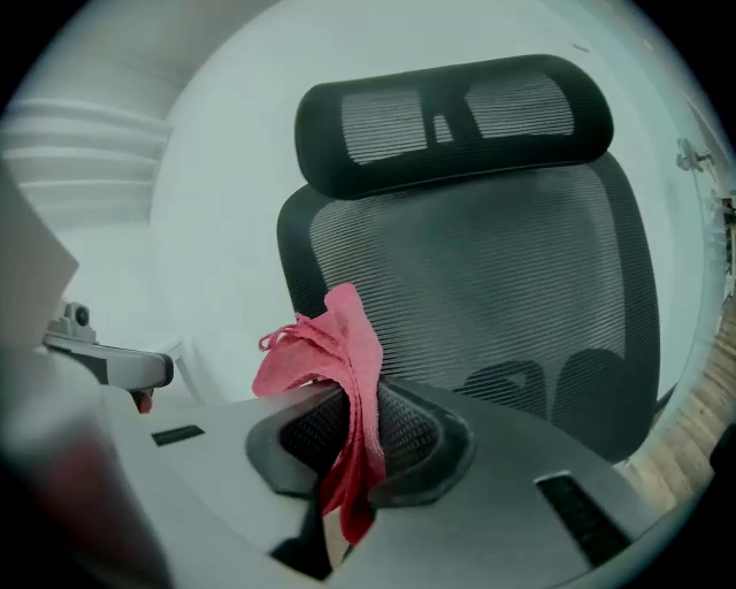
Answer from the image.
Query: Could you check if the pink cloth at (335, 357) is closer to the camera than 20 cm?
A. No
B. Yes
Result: B
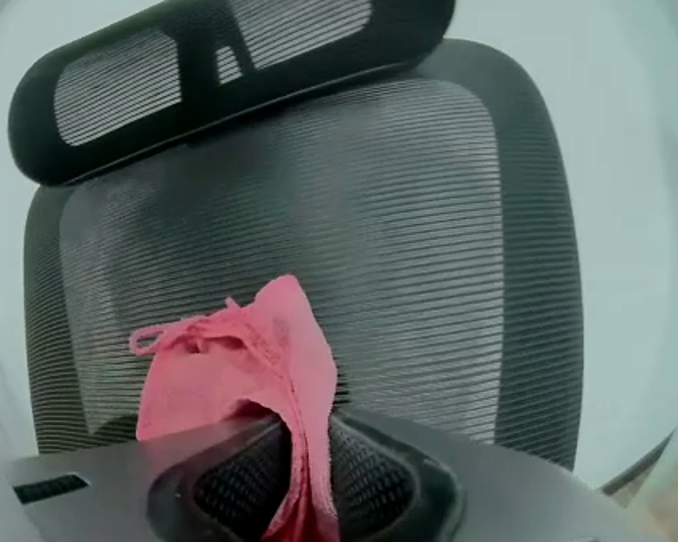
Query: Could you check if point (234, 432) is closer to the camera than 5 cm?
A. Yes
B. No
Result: B
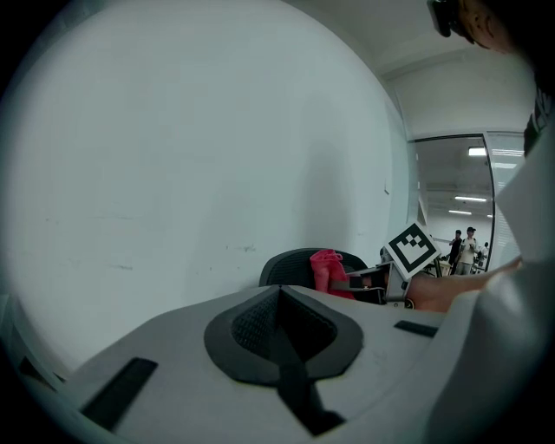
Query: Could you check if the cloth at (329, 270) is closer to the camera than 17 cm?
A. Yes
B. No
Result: B
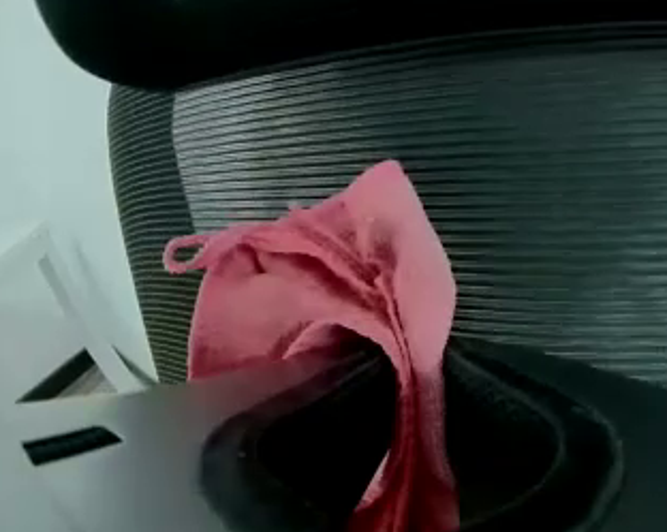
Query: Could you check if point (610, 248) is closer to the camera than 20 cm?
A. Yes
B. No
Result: A
